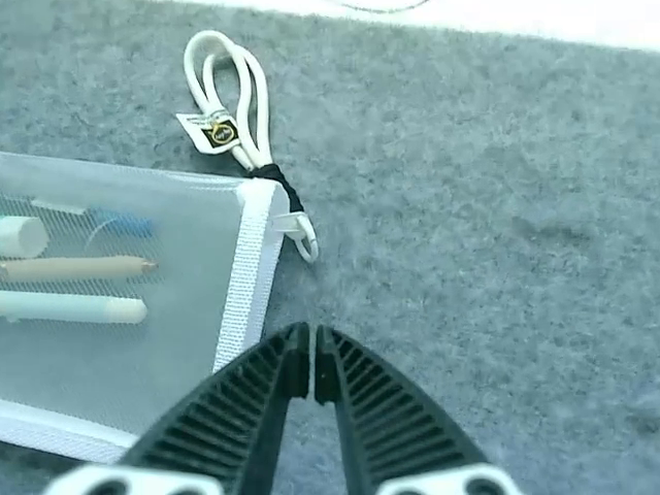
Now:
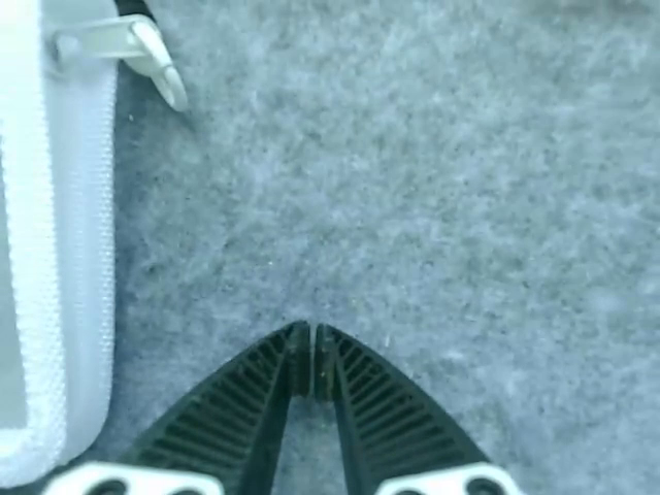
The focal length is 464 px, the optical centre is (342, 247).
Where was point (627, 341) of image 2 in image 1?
[575, 440]
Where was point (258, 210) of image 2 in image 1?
[346, 324]
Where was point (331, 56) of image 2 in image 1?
[400, 241]
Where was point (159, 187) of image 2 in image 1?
[287, 302]
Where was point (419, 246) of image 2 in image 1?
[444, 360]
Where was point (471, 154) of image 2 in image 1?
[480, 307]
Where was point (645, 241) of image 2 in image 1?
[587, 375]
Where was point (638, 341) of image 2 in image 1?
[583, 441]
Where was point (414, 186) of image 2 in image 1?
[444, 321]
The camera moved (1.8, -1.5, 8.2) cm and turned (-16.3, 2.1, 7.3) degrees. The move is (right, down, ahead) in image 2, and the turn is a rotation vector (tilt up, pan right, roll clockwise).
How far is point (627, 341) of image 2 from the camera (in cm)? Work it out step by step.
In image 1: (575, 440)
Lens distortion: small
Without the rotation = (575, 440) rotated by (16.3, -2.1, -7.3) degrees = (553, 270)
Parallax in x = 553 - 627 = -74 px
Pixels from centre = 553 - 342 = 211 px
Depth = (focal length * move right - pixels from centre * move ahead) / parallax = (464 * 1.8 - 211 * 8.2) / (-74) = (835.2 - 1730.2) / (-74) = -895 / (-74) = 12.1 cm
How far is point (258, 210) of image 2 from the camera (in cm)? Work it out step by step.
In image 1: (346, 324)
Lens distortion: small
Without the rotation = (346, 324) rotated by (16.3, -2.1, -7.3) degrees = (330, 191)
Parallax in x = 330 - 258 = 72 px
Pixels from centre = 330 - 342 = -12 px
Depth = (focal length * move right - pixels from centre * move ahead) / parallax = (464 * 1.8 - (-12) * 8.2) / 72 = (835.2 - (-98.4)) / 72 = 933.6 / 72 = 13.0 cm
